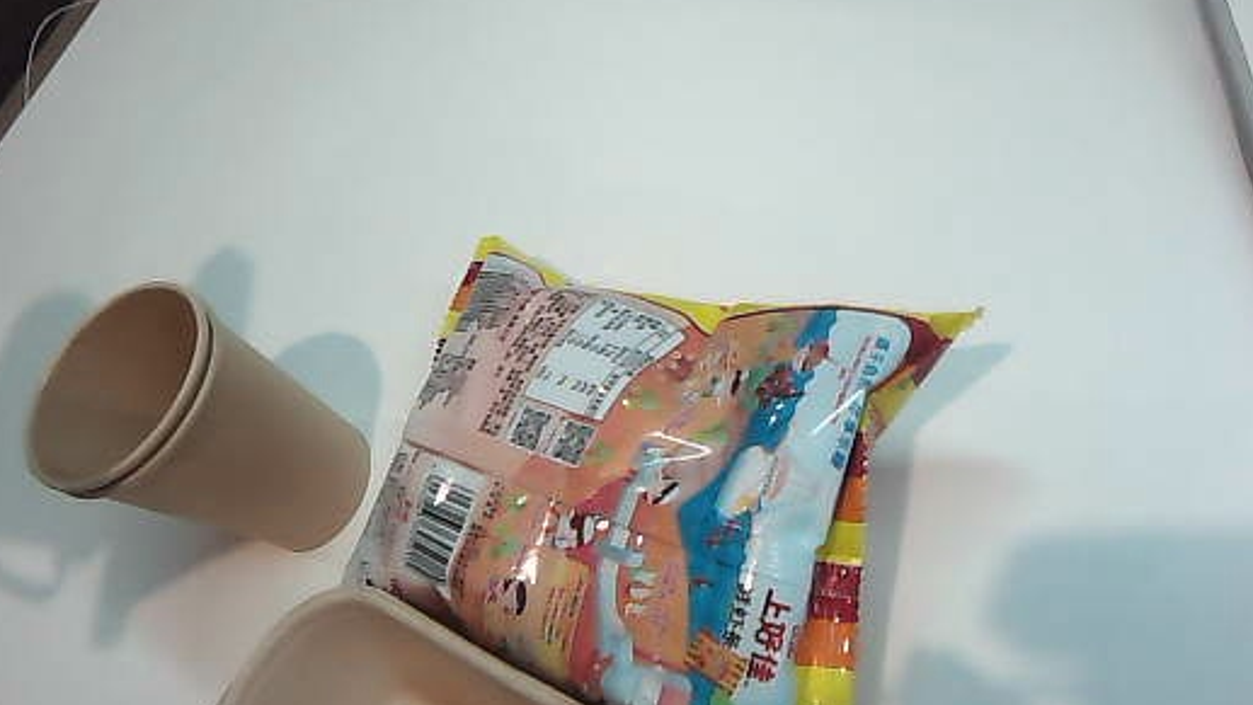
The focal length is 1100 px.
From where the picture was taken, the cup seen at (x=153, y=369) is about 40 centimeters away.
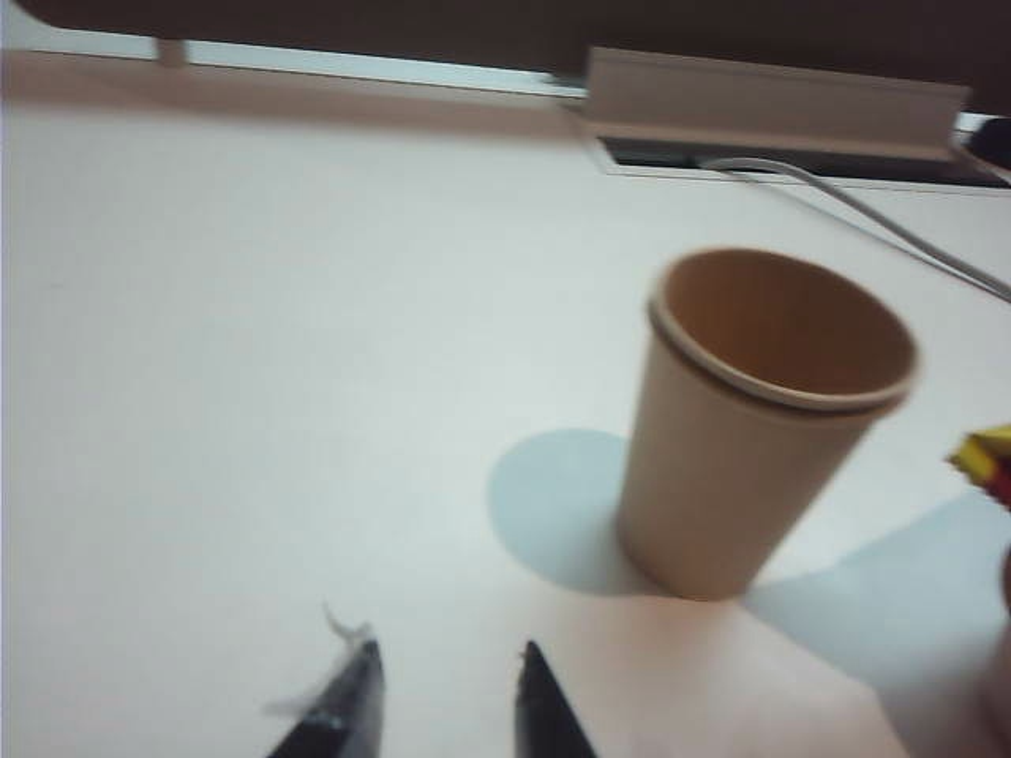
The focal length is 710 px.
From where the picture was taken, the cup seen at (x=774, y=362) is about 24 centimeters away.
